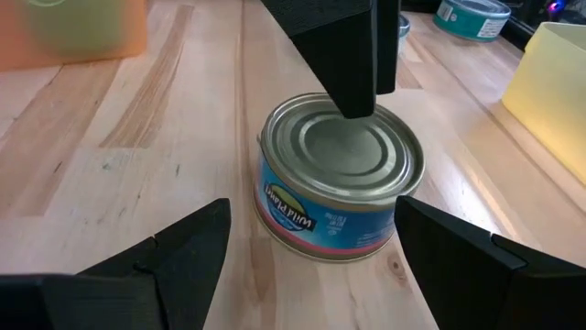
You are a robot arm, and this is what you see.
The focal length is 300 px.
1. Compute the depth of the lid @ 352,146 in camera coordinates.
0.140 m.
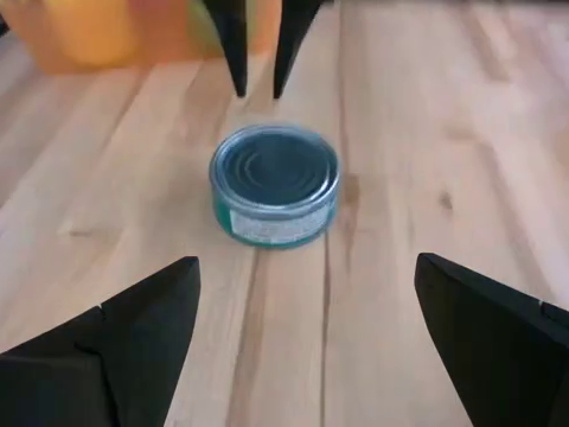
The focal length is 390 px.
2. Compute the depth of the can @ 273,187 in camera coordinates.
0.236 m.
